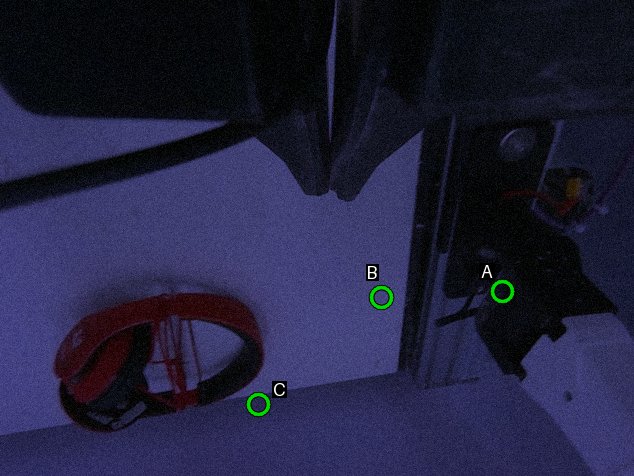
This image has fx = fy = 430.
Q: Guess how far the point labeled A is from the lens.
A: 31.8 cm
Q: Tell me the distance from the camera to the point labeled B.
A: 46.9 cm
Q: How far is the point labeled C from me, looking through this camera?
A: 58.9 cm
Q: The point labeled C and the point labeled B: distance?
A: 25.3 cm
